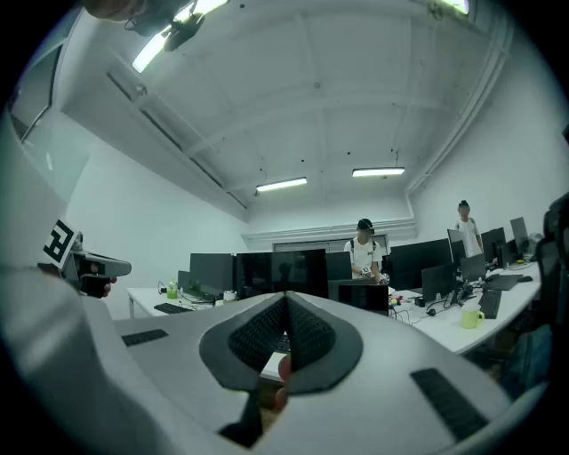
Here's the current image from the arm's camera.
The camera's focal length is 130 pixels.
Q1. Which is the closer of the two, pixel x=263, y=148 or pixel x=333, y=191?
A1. Pixel x=263, y=148

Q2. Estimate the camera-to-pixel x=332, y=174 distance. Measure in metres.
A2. About 3.35m

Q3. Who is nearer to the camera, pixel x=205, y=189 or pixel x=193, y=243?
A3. Pixel x=193, y=243

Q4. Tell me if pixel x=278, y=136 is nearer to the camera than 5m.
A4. Yes

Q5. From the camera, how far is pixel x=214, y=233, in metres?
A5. About 3.16m

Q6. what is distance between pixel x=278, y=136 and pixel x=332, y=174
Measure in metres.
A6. About 1.73m

